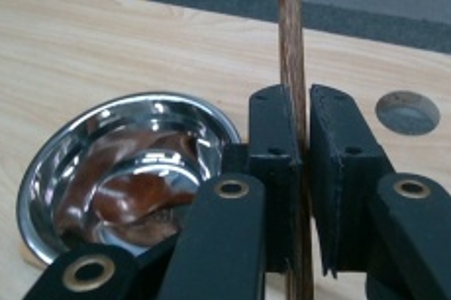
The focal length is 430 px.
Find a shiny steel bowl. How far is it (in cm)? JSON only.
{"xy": [116, 171], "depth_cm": 29.6}
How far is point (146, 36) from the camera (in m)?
0.446
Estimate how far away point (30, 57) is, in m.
0.434
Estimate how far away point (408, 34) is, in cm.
137.5
